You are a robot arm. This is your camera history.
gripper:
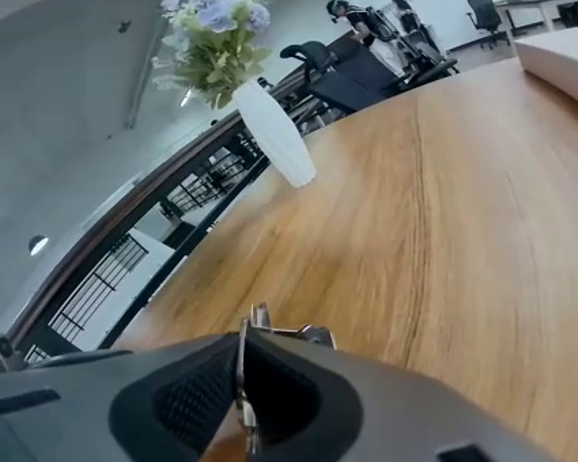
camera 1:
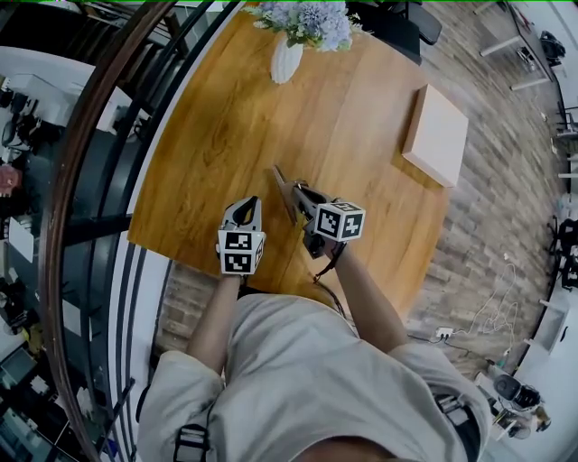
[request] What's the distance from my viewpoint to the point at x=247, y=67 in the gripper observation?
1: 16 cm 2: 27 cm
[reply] 2
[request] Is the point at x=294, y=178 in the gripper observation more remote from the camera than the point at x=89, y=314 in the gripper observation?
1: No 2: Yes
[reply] 1
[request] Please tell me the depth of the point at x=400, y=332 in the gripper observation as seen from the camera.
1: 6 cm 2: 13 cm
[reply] 2
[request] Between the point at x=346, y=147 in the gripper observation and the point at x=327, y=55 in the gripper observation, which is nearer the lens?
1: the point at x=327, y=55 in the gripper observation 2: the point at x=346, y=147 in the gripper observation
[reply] 2
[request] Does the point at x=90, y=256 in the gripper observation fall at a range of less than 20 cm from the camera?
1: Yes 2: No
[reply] 2
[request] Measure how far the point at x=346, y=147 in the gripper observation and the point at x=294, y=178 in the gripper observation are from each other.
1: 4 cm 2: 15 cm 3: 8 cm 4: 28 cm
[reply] 2
